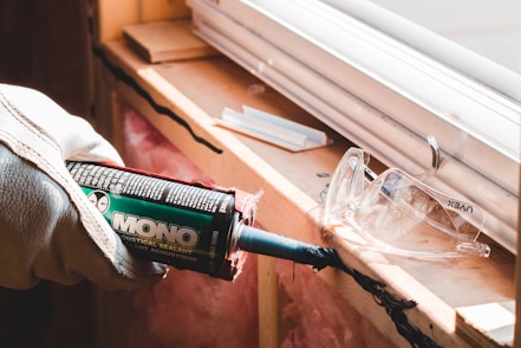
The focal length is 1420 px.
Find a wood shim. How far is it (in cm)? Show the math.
Position in the image: (167, 42)
Edge pixels: (123, 34), (216, 51)
Size in pixels = √((216 − 123)² + (51 − 34)²) = 95 px
Real size ≈ 8.8 cm
Depth = focal length × real size ÷ size in pixels = 1420 × 8.8 ÷ 95 = 131.5 cm
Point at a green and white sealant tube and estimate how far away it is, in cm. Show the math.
Position in the image: (186, 221)
Edge pixels: (70, 172), (332, 264)
Size in pixels = √((332 − 70)² + (264 − 172)²) = 278 px
Real size ≈ 18.4 cm
Depth = focal length × real size ÷ size in pixels = 1420 × 18.4 ÷ 278 = 94.0 cm
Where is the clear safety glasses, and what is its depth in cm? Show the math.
Position in the image: (401, 212)
Edge pixels: (330, 184), (489, 246)
Size in pixels = √((489 − 330)² + (246 − 184)²) = 171 px
Real size ≈ 11.3 cm
Depth = focal length × real size ÷ size in pixels = 1420 × 11.3 ÷ 171 = 93.8 cm
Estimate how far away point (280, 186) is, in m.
1.01
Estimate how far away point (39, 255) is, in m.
0.95
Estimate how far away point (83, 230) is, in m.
0.93
